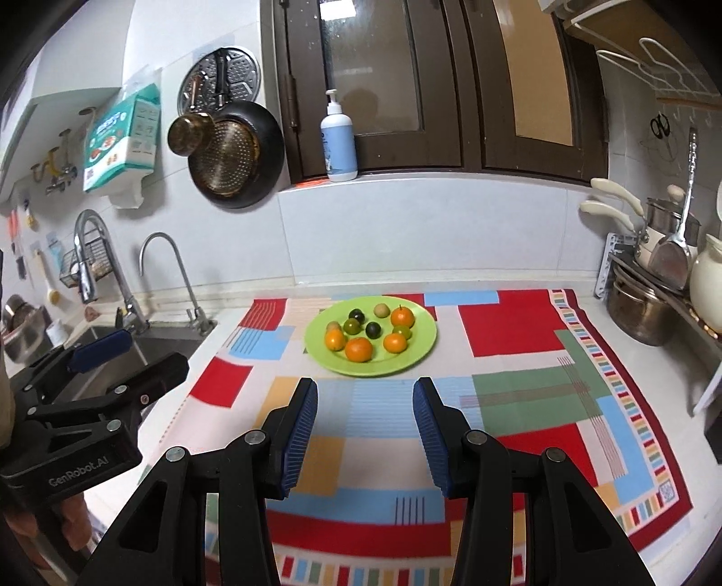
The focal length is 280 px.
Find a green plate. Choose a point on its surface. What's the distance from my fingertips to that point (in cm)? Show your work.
Where the fingertips would meet: pixel (367, 386), depth ~ 12.9 cm
Green plate: pixel (420, 356), depth ~ 39.2 cm
Forward = object depth - fingertip depth = 39.2 - 12.9 = 26.3 cm
Right of the fingertips ~ 7.9 cm
Down from the fingertips ~ 3.1 cm
Straight-line distance = sqrt(forward**2 + right**2 + down**2) = sqrt(26.3**2 + 7.9**2 + 3.1**2) = 27.6 cm
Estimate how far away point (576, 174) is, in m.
0.443
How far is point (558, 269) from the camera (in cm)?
50.8
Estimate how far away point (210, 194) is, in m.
0.463
